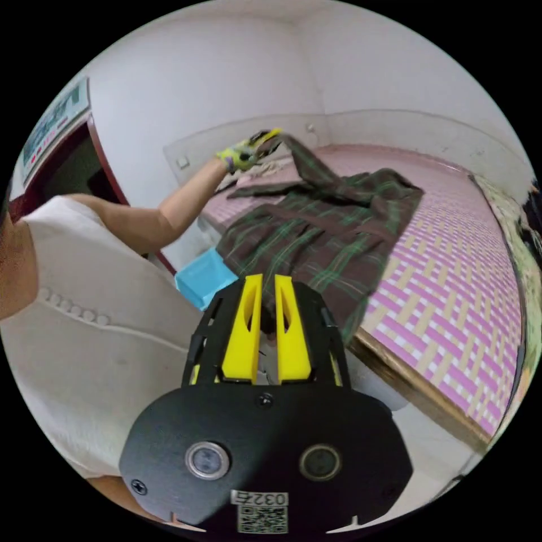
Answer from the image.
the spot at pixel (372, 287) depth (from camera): 8.0 in
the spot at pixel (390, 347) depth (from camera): 5.9 in
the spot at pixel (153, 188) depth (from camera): 39.3 in
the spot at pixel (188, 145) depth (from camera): 37.8 in
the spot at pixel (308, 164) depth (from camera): 16.0 in
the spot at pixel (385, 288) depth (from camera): 8.0 in
